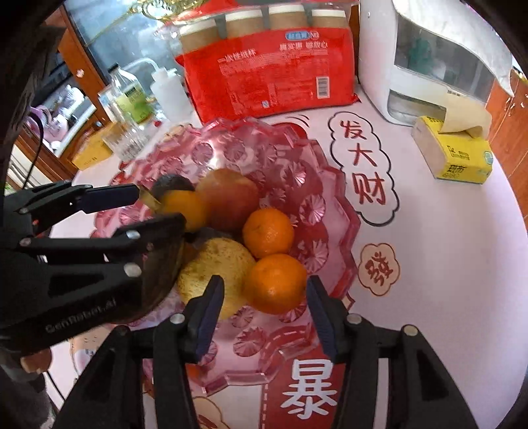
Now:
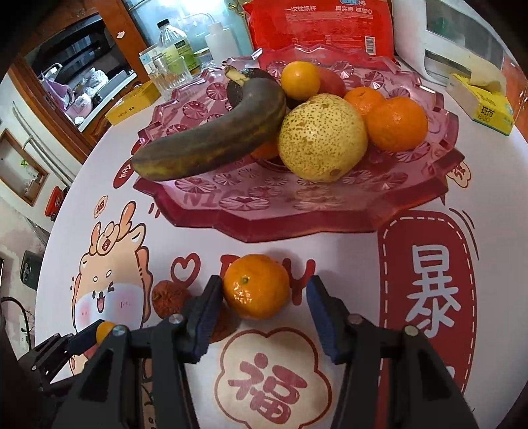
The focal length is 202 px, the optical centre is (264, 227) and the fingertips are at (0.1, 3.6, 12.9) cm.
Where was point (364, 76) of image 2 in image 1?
[286, 166]
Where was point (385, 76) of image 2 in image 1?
[307, 170]
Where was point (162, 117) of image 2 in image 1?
[102, 223]
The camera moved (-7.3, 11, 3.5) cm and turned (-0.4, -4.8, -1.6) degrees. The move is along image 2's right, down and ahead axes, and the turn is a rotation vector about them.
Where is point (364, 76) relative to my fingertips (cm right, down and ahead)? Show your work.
Same point in image 1: (286, 166)
Lens distortion: too large to triangulate
Depth ≈ 16.1 cm
Right of the camera ≈ 11.3 cm
Down from the camera ≈ -17.3 cm
From the fingertips = (right, down, depth) - fingertips = (11.3, -17.3, 16.1) - (0.1, 3.6, 12.9) = (11.2, -20.9, 3.2) cm
Is that point where the fingertips would close? no
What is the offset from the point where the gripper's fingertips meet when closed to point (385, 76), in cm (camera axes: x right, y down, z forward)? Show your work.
Same point in image 1: (307, 170)
Lens distortion: too large to triangulate
Depth ≈ 14.2 cm
Right of the camera ≈ 13.0 cm
Down from the camera ≈ -16.3 cm
From the fingertips = (right, down, depth) - fingertips = (13.0, -16.3, 14.2) - (0.1, 3.6, 12.9) = (12.9, -19.9, 1.3) cm
Is that point where the fingertips would close? no
